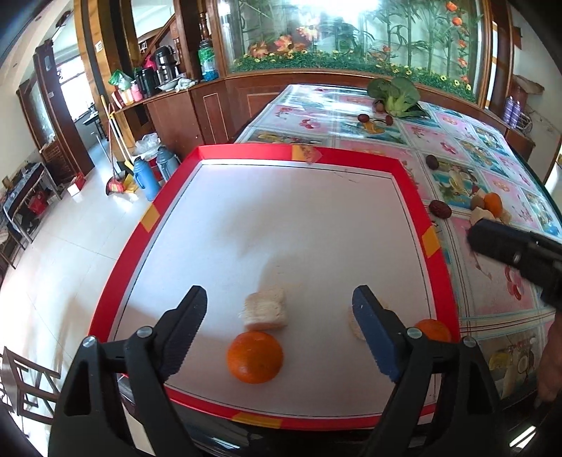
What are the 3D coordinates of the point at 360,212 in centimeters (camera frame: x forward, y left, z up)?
(20.6, -8.2, 1.9)

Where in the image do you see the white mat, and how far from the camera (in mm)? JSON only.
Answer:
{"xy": [288, 239], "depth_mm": 186}

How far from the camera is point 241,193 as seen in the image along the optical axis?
0.23 meters

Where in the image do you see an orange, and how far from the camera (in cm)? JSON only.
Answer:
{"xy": [255, 356], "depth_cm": 10.0}

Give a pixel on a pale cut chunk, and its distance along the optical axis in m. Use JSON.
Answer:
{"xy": [265, 308], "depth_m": 0.121}

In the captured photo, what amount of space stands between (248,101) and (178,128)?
0.54 m

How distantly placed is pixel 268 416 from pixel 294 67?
1.46m

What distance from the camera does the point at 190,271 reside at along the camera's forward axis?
0.549 feet

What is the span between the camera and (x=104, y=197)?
64.63 inches

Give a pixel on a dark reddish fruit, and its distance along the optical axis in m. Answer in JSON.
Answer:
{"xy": [441, 209], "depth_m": 0.193}

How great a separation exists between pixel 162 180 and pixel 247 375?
1.75 metres

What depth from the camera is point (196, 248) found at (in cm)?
18.2

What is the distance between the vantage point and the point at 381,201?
0.706 ft

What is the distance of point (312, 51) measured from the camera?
0.96 m

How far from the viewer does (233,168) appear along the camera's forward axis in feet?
0.85

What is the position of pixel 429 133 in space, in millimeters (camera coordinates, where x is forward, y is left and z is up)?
(349, -327, 213)

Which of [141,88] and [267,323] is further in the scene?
[141,88]

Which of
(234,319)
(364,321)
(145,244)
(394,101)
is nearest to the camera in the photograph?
(364,321)

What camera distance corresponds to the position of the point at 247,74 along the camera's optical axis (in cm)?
107.7

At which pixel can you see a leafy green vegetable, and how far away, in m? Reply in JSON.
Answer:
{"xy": [395, 93], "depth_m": 0.363}

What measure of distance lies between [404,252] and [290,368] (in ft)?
0.45

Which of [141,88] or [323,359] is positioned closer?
[323,359]

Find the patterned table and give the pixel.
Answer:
(492, 281)
